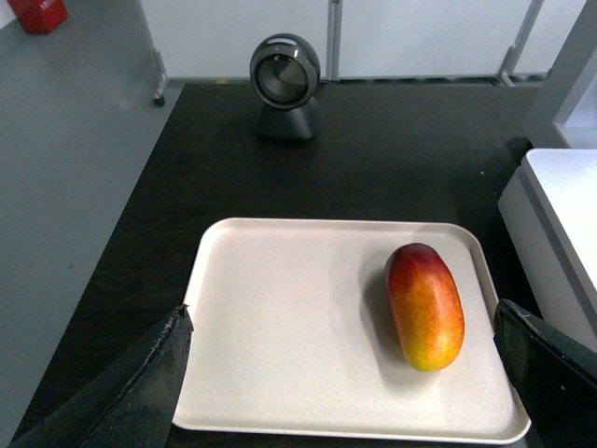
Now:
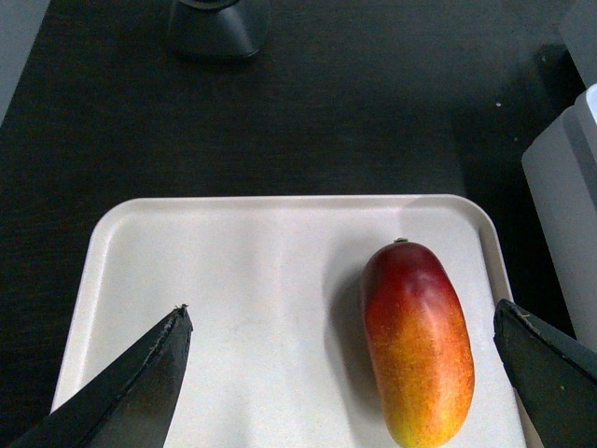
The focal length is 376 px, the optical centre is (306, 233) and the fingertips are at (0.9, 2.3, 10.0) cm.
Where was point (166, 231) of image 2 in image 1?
[250, 239]
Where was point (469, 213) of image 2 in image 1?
[462, 237]
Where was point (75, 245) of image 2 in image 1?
[186, 247]
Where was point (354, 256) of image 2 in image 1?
[381, 261]
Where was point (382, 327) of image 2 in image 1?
[400, 286]
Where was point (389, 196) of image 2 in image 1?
[405, 223]
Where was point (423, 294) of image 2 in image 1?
[427, 266]
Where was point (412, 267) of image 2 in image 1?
[420, 253]
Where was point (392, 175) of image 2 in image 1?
[406, 213]
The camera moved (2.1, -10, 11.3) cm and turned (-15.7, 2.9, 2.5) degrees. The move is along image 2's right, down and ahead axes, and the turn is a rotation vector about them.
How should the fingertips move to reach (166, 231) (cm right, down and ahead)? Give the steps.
In image 1: (250, 239)
Lens distortion: small
Corrected for the turn = (250, 239) rotated by (15.7, -2.9, -2.5) degrees = (226, 136)
Disparity in y = 136 − 231 = -95 px
Pixels from centre = 136 − 233 = -97 px
Depth = (focal length × move down − pixels from centre × move ahead) ÷ disparity = (376 × (-10) − (-97) × 11.3) ÷ (-95) = (-3760 − (-1096.1)) ÷ (-95) = -2663.9 ÷ (-95) = 28.0 cm
Right of the camera = (x − centre x) × depth ÷ focal length = (166 − 306) × 28.0 ÷ 376 = -10.4 cm
Down from the camera = (y − centre y) × depth ÷ focal length = (231 − 233) × 28.0 ÷ 376 = -0.1 cm
From the fingertips = (right, down, depth) − fingertips = (-10.4, -0.1, 28.0) − (0.9, 2.3, 10.0) = (-11.3, -2.4, 18.0) cm
Between the fingers? no
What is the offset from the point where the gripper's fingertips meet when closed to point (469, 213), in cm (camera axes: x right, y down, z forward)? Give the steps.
In image 1: (462, 237)
Lens distortion: small
Corrected for the turn = (462, 237) rotated by (15.7, -2.9, -2.5) degrees = (443, 126)
Disparity in y = 126 − 213 = -87 px
Pixels from centre = 126 − 233 = -107 px
Depth = (focal length × move down − pixels from centre × move ahead) ÷ disparity = (376 × (-10) − (-107) × 11.3) ÷ (-87) = (-3760 − (-1209.1)) ÷ (-87) = -2550.9 ÷ (-87) = 29.3 cm
Right of the camera = (x − centre x) × depth ÷ focal length = (469 − 306) × 29.3 ÷ 376 = 12.7 cm
Down from the camera = (y − centre y) × depth ÷ focal length = (213 − 233) × 29.3 ÷ 376 = -1.6 cm
From the fingertips = (right, down, depth) − fingertips = (12.7, -1.6, 29.3) − (0.9, 2.3, 10.0) = (11.8, -3.9, 19.3) cm
Between the fingers? no
